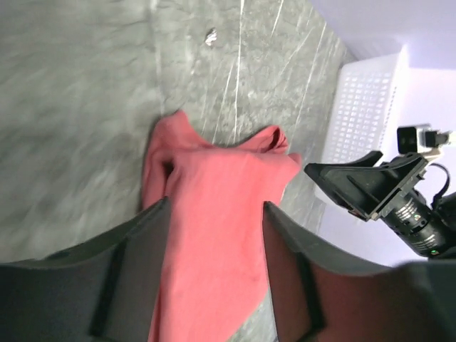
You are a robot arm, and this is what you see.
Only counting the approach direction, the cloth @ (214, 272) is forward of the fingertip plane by 10 mm.
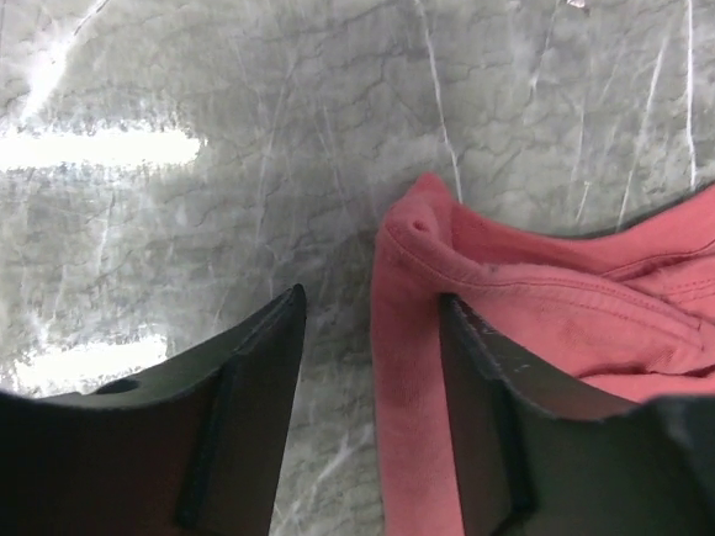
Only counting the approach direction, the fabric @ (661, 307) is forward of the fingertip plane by 14 mm.
